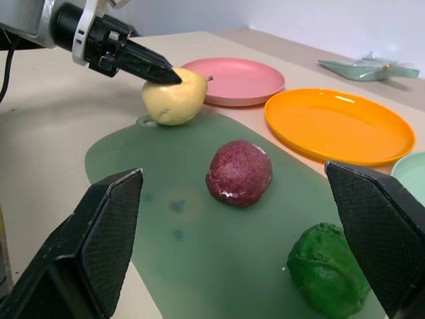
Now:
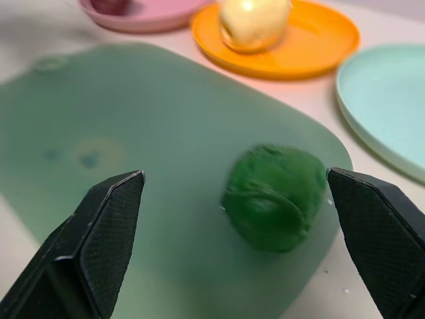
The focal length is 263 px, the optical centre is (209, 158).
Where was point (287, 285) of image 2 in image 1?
out of view
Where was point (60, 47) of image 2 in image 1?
hidden
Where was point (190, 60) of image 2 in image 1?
[261, 137]
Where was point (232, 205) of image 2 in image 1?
[298, 268]
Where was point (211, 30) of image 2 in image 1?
[280, 114]
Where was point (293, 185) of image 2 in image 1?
[353, 262]
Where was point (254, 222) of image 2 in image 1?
[317, 285]
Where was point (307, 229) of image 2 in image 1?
[360, 301]
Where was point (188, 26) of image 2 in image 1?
[261, 107]
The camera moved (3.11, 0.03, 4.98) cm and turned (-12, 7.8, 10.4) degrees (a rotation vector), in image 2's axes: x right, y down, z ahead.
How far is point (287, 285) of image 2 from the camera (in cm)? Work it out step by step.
Match in image 1: out of view, so can't triangulate
Estimated depth ≈ 14.2 cm
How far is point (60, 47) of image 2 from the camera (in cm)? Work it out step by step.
Match in image 1: hidden, so can't triangulate
Estimated depth ≈ 31.2 cm
